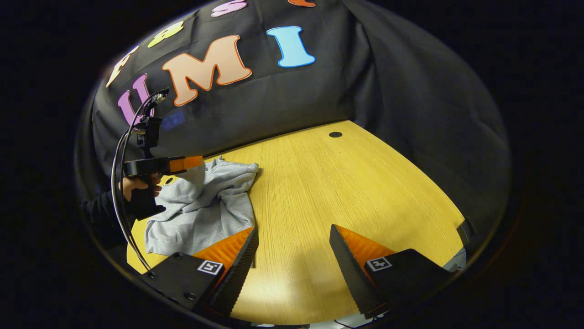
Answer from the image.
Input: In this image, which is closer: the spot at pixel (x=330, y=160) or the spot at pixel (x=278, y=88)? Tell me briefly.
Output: The spot at pixel (x=330, y=160).
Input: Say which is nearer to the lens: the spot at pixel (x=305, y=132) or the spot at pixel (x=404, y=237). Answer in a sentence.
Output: The spot at pixel (x=404, y=237) is closest.
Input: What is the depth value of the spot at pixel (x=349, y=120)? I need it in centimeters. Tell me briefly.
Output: 69 cm, roughly.
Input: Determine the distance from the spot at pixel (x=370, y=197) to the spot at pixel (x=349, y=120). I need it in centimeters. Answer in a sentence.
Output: The distance is about 55 cm.
